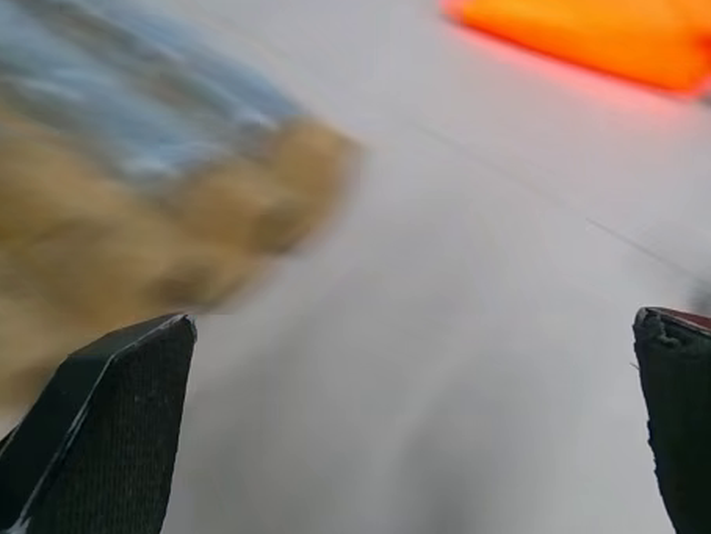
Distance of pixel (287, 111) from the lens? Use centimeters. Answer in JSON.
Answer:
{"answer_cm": 23.1}
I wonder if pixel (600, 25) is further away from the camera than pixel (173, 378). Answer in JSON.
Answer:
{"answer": true}
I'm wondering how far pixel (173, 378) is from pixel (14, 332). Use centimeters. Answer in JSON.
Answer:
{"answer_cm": 8.4}
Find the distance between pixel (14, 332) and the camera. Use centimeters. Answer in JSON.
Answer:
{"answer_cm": 15.2}
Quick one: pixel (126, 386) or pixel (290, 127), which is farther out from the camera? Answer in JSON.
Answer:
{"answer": "pixel (290, 127)"}
